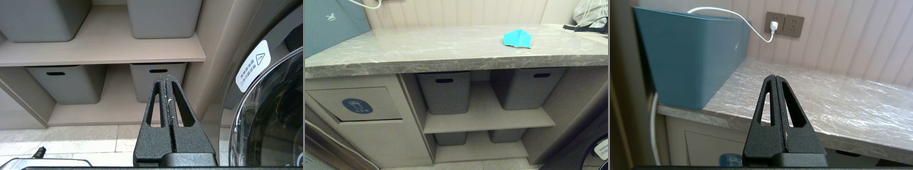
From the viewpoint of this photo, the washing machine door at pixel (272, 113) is 0.275 meters away.
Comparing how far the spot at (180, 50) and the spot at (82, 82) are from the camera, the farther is the spot at (82, 82).
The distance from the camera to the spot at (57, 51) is 0.523 meters.
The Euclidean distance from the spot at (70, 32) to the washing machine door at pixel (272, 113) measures 0.631 meters.
